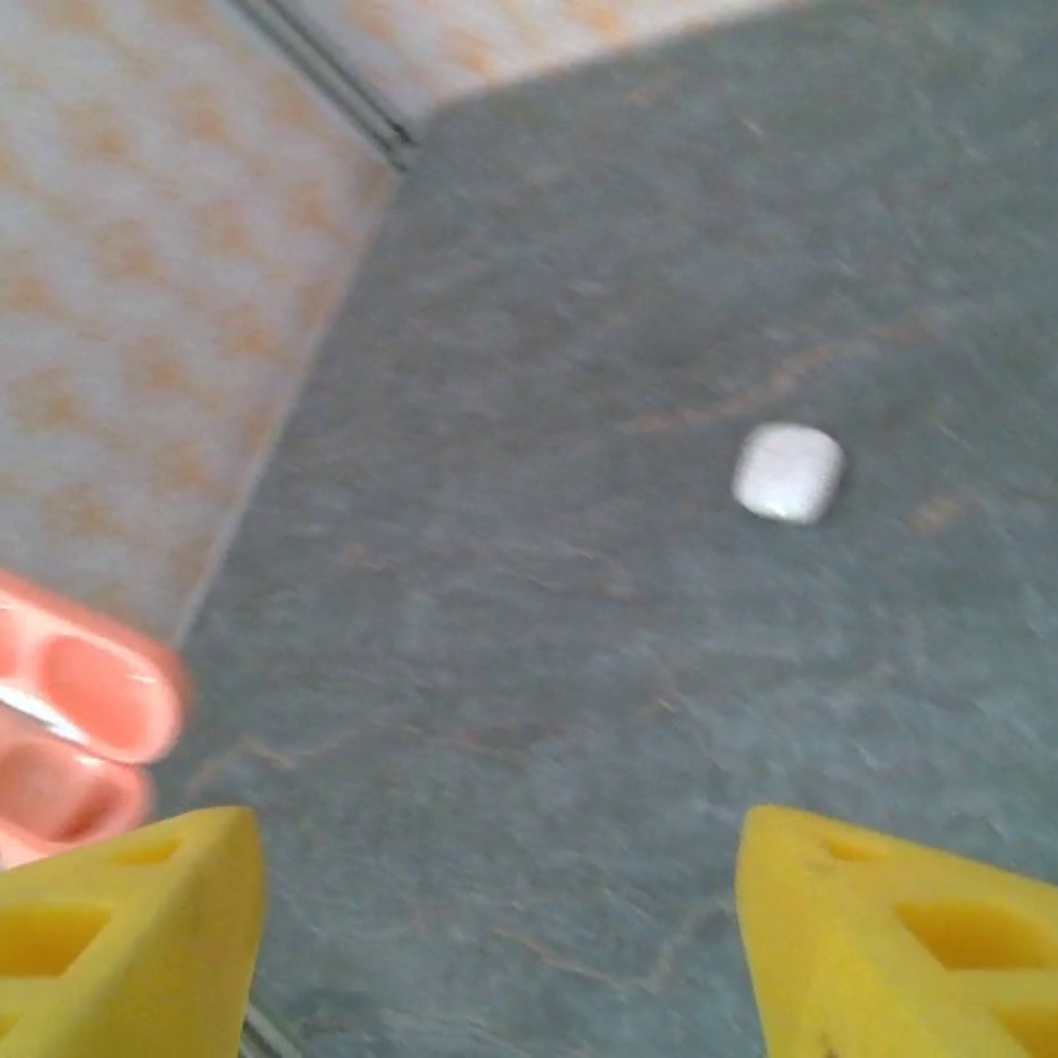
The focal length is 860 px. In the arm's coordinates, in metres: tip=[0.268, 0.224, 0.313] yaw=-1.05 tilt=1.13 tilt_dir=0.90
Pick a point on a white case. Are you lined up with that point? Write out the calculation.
White case: at (790, 472)
Going straight down, the gripper lands at: (1031, 980)
Offset right in the image: about -0.037 m
Offset up in the image: about 0.213 m
Image right, in the arm's axes = (cos(yaw), sin(yaw)) = (cos(-1.05), sin(-1.05)) = (0.498, -0.867)
Image up, in the arm's axes = (-sin(yaw), cos(yaw)) = (0.867, 0.498)
Move = offset right * image right + offset up * image up = -0.037 * (0.498, -0.867) + 0.213 * (0.867, 0.498) = (0.166, 0.138) m
Goal = tip + move = (0.268, 0.224) + (0.166, 0.138) = (0.434, 0.362) m
Length of the move = sqrt(0.166^2 + 0.138^2) = 0.216 m
Lined up (within 0.02 m)? 0.216 >= 0.02, so no
